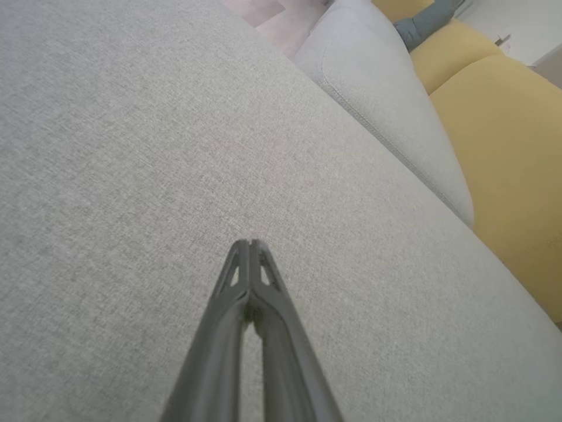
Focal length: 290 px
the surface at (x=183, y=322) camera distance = 12.5 cm
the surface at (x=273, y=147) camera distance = 22.9 cm
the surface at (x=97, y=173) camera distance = 13.2 cm
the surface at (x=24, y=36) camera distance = 14.7 cm
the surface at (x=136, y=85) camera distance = 17.7 cm
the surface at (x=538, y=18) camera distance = 174.7 cm
